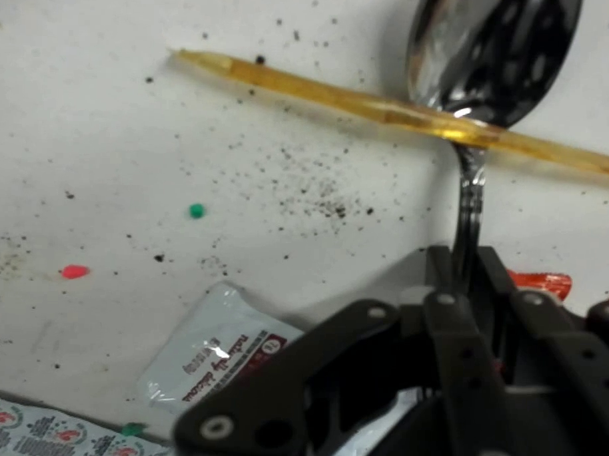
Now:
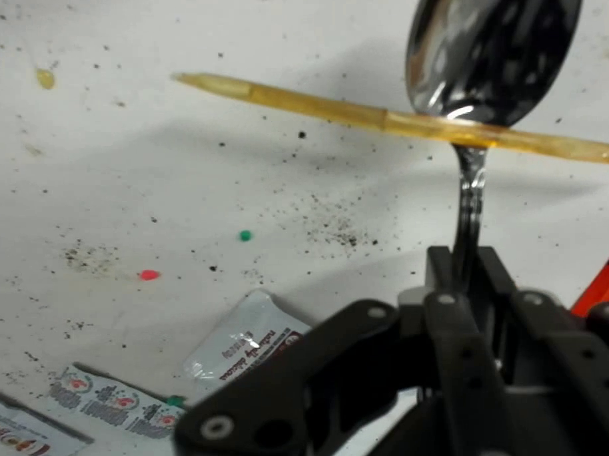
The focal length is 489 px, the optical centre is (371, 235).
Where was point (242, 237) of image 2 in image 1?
[192, 213]
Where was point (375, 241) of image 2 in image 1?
[370, 209]
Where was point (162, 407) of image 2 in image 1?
[117, 438]
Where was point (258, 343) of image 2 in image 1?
[227, 353]
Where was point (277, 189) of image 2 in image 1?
[233, 142]
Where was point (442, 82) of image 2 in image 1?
moved
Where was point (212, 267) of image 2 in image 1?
[158, 257]
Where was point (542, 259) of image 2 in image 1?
[586, 224]
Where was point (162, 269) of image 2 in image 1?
[91, 263]
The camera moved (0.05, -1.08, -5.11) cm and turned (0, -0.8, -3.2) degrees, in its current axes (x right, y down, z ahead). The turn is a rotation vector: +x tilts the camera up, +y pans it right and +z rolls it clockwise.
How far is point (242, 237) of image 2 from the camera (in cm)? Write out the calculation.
Match in image 1: (192, 213)
Lens distortion: small
Corrected for the turn = (192, 213) rotated by (0, 0.8, 3.2) degrees = (201, 203)
Disparity in x = 201 - 242 = -41 px
Pixels from centre = 201 - 371 = -170 px
Depth = (focal length * move right - pixels from centre * move ahead) / disparity = (489 * 0.05 - (-170) * (-5.11)) / (-41) = (24.45 - 868.7) / (-41) = -844.25 / (-41) = 20.6 cm
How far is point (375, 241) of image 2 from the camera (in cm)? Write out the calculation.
Match in image 1: (370, 209)
Lens distortion: small
Corrected for the turn = (370, 209) rotated by (0, 0.8, 3.2) degrees = (378, 209)
Disparity in y = 209 - 241 = -32 px
Pixels from centre = 209 - 235 = -26 px
Depth = (focal length * move down - pixels from centre * move ahead) / disparity = (489 * (-1.08) - (-26) * (-5.11)) / (-32) = (-528.12 - 132.86) / (-32) = -660.98 / (-32) = 20.7 cm
